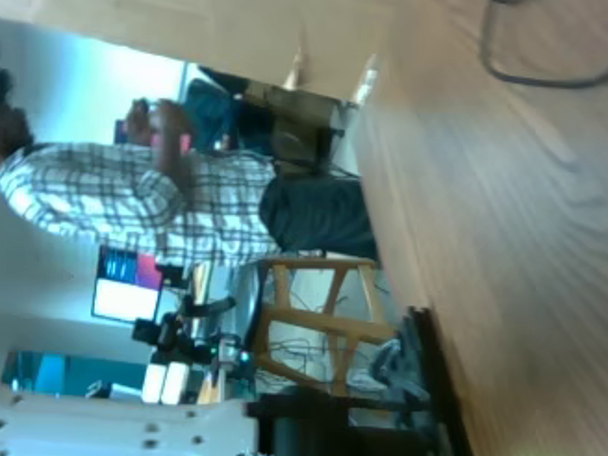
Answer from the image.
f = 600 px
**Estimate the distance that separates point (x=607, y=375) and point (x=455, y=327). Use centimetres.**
16.8

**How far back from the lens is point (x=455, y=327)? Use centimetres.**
48.8

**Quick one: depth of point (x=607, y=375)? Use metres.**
0.326

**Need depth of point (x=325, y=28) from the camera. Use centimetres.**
83.4

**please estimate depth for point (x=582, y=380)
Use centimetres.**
34.1

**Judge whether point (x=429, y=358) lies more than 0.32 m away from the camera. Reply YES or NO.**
YES

